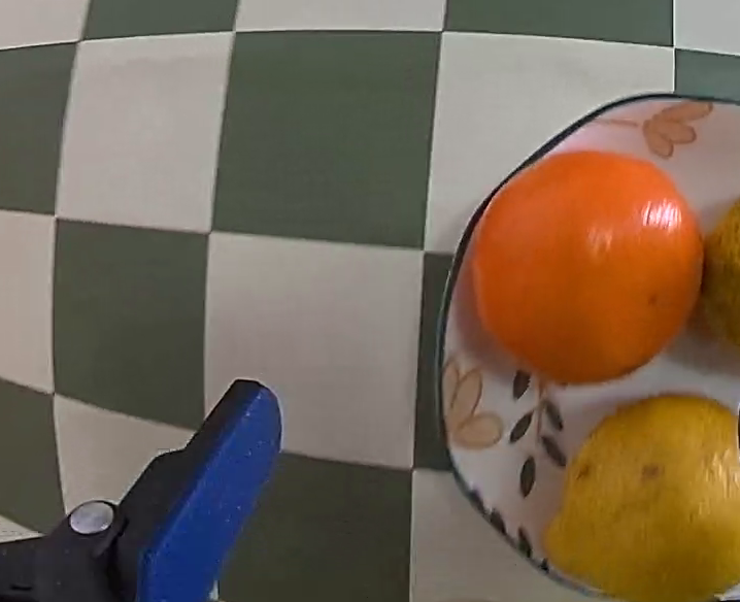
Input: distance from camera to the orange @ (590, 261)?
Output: 135 millimetres
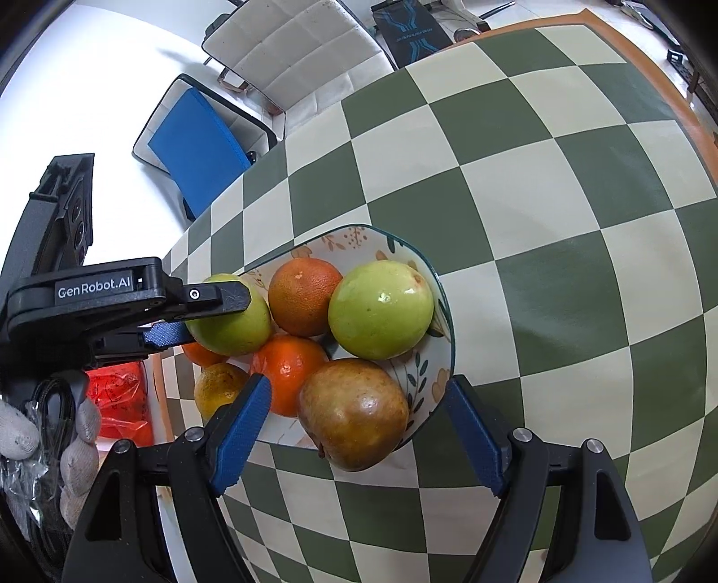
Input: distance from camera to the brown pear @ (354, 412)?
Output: 127 millimetres
